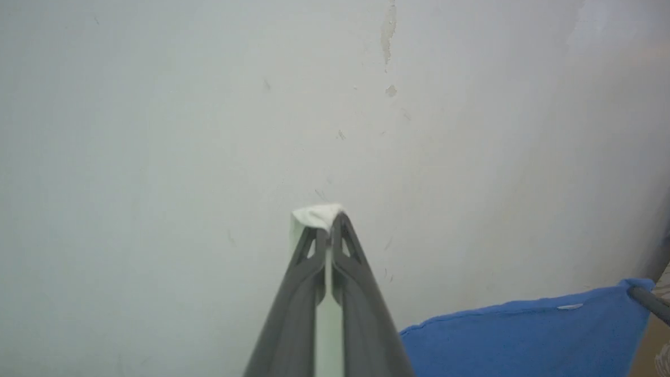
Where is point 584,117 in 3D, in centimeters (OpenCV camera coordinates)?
(52.8, -15.0, 56.3)

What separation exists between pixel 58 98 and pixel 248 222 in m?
0.28

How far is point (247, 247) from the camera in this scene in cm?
43.8

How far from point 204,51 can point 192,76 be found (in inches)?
1.40

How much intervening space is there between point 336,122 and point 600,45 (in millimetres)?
574

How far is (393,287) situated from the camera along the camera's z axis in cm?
54.5

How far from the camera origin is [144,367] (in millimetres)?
448

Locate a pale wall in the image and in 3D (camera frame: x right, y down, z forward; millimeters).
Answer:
(203, 98), at (-174, -119, 363)

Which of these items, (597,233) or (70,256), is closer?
(70,256)

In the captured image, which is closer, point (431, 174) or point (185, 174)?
point (185, 174)

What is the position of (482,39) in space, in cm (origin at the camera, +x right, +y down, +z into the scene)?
(24.6, -24.9, 44.9)

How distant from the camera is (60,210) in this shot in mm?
353

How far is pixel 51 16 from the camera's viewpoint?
0.29m

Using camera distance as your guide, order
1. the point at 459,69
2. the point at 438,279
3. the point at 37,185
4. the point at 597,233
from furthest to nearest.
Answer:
the point at 597,233 → the point at 438,279 → the point at 459,69 → the point at 37,185

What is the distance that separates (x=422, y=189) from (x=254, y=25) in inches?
14.48

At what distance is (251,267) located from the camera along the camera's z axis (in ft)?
1.48

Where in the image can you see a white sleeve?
(316, 214)

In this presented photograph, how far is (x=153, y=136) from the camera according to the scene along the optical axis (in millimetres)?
360

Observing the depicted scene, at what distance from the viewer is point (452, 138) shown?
487 mm
